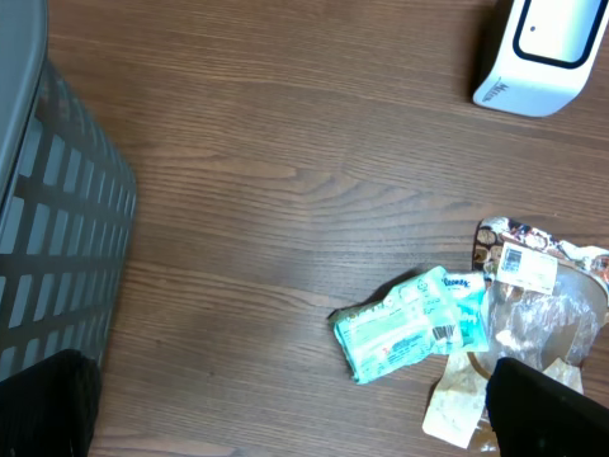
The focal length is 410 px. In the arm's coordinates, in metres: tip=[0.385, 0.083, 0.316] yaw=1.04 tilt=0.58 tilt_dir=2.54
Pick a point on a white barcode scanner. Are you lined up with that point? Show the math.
White barcode scanner: pixel (546, 32)
Where the gripper would land: (272, 301)
Gap right in the picture ≈ 0.246 m
Gap up in the picture ≈ 0.251 m
Picture right, in the arm's axes = (cos(yaw), sin(yaw)) = (cos(1.04), sin(1.04)) = (0.506, 0.862)
Picture up, in the arm's axes = (-sin(yaw), cos(yaw)) = (-0.862, 0.506)
Move = gap right · picture right + gap up · picture up = 0.246 · (0.506, 0.862) + 0.251 · (-0.862, 0.506) = (-0.092, 0.339) m
Goal = tip + move = (0.385, 0.083) + (-0.092, 0.339) = (0.293, 0.422) m
Length of the move = √((-0.092)² + 0.339²) = 0.351 m
Lined up (within 0.02 m)? 0.351 ≥ 0.02, so no
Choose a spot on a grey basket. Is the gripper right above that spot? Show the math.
Grey basket: pixel (10, 182)
Where the gripper would land: (272, 301)
Gap right in the picture ≈ -0.103 m
Gap up in the picture ≈ 0.058 m
Picture right, in the arm's axes = (cos(yaw), sin(yaw)) = (cos(1.04), sin(1.04)) = (0.506, 0.862)
Picture up, in the arm's axes = (-sin(yaw), cos(yaw)) = (-0.862, 0.506)
Move = gap right · picture right + gap up · picture up = -0.103 · (0.506, 0.862) + 0.058 · (-0.862, 0.506) = (-0.102, -0.059) m
Goal = tip + move = (0.385, 0.083) + (-0.102, -0.059) = (0.283, 0.024) m
Length of the move = √((-0.102)² + (-0.059)²) = 0.118 m
Lined up (within 0.02 m)? 0.118 ≥ 0.02, so no
